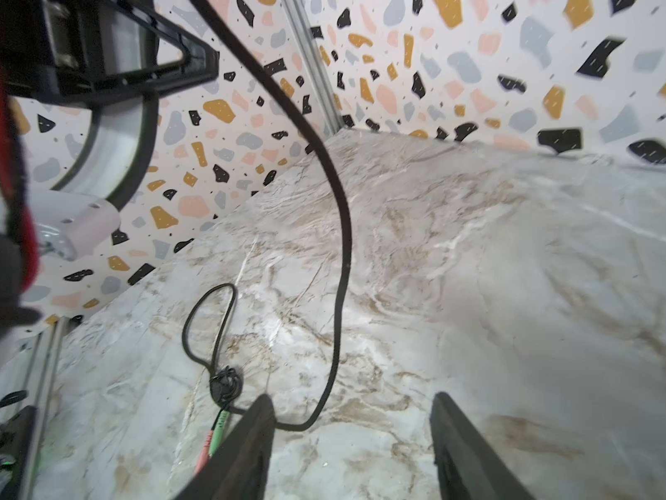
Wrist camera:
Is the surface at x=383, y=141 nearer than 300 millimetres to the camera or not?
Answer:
No.
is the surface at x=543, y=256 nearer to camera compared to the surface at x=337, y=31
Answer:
Yes.
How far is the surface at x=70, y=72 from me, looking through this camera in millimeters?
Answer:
About 159 millimetres.
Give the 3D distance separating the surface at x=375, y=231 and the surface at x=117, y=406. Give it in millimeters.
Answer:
About 392 millimetres.
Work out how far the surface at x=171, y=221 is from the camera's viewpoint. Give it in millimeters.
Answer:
About 652 millimetres.
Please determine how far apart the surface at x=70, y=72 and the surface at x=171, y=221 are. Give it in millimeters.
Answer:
About 540 millimetres.
